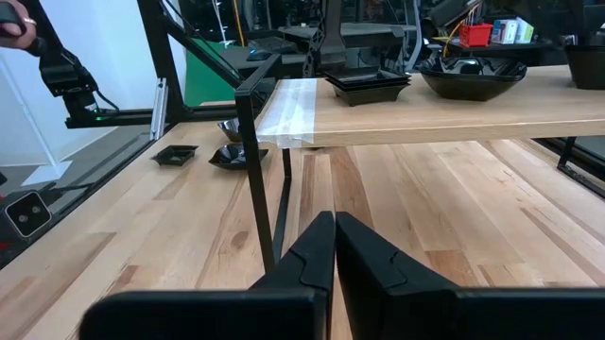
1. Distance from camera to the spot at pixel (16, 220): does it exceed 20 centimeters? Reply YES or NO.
YES
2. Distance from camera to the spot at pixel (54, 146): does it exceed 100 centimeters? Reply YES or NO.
YES
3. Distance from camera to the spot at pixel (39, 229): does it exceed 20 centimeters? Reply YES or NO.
YES
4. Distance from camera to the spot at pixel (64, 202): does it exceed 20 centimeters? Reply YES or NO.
YES
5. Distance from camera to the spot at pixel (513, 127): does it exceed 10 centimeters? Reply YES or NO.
YES
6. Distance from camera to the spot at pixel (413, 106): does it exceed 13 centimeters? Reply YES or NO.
YES
